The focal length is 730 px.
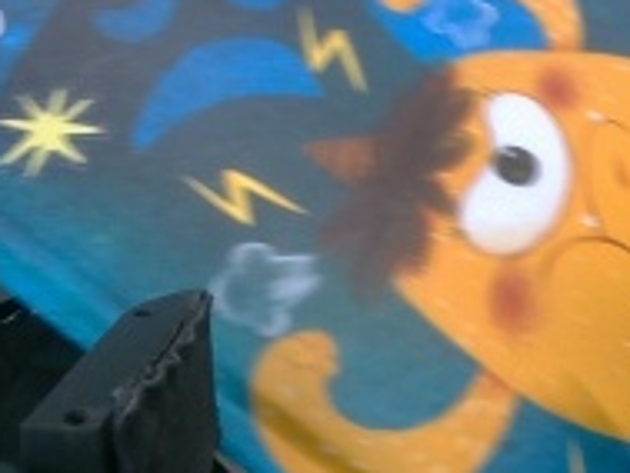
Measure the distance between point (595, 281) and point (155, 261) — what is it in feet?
0.26

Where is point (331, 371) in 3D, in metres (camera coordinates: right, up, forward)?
(0.003, -0.024, 0.129)

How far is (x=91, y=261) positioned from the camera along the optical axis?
12.5cm

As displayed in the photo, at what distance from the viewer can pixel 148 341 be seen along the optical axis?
0.08m

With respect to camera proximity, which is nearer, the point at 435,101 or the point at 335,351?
the point at 335,351

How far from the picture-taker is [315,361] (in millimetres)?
130

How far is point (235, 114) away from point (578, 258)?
7.4 cm

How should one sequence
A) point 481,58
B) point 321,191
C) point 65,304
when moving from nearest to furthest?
point 65,304 < point 321,191 < point 481,58

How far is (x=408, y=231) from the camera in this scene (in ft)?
0.47

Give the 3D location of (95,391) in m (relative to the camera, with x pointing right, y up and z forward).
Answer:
(-0.021, -0.015, 0.070)

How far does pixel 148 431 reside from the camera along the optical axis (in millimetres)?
72

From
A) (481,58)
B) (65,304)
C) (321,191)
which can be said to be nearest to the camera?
(65,304)

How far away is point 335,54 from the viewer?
6.47 inches

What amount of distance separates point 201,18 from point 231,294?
0.07m

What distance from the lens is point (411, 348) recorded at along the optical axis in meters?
0.13

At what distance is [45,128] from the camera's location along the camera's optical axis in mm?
145

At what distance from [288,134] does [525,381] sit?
0.219 feet

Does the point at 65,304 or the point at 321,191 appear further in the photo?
the point at 321,191

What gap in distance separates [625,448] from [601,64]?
3.66 inches

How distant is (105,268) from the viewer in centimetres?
12.5

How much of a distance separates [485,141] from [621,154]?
0.03m

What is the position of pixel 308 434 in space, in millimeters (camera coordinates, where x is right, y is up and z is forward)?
(-1, -35, 124)
